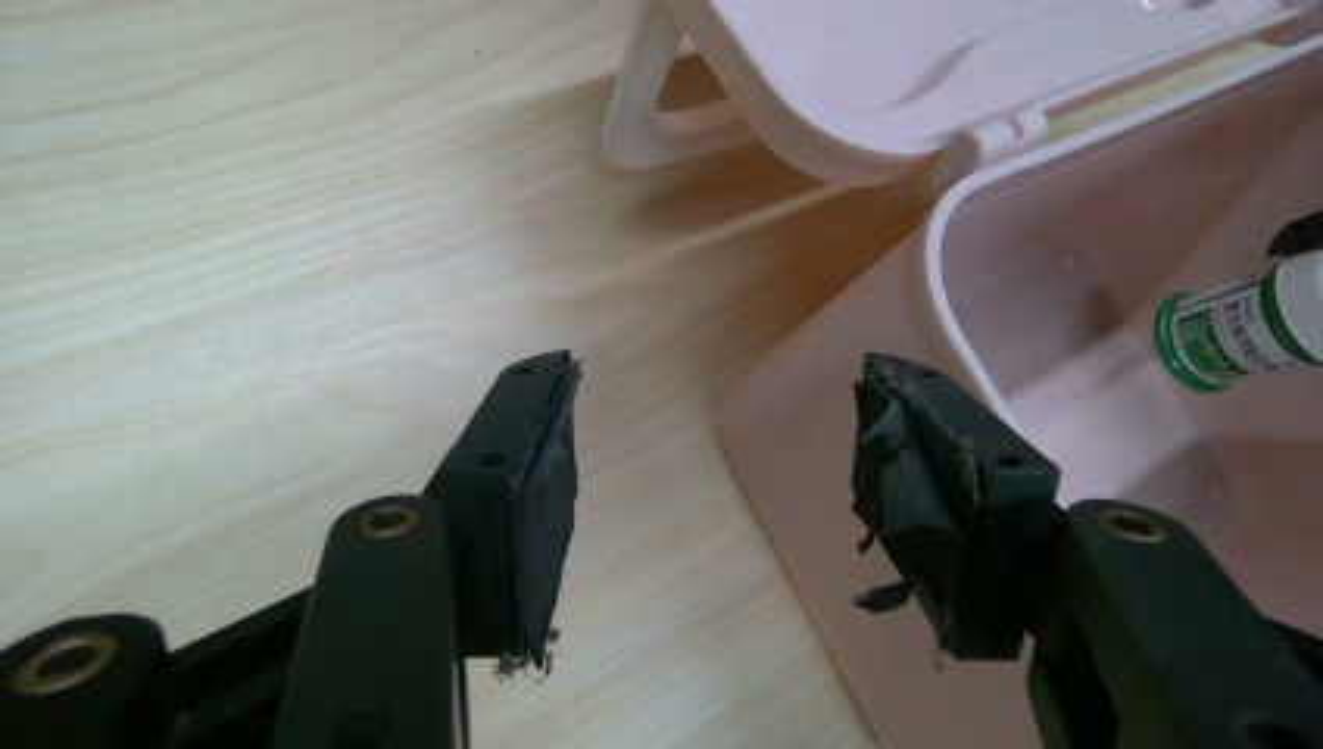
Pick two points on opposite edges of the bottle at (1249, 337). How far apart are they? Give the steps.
Physical span ≈ 3.1 cm
Edge pixels: (1235, 285), (1259, 372)
Apparent span = √((1259 - 1235)² + (372 - 285)²) = 90 px
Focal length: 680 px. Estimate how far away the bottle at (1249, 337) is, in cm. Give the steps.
Depth = focal length × physical span / apparent span = 680 × 3.1 / 90 = 23.4 cm
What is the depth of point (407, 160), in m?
0.24
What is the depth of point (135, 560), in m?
0.18
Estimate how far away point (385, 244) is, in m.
0.23
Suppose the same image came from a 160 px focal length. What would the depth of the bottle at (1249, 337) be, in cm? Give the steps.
Depth = focal length × physical span / apparent span = 160 × 3.1 / 90 = 5.5 cm
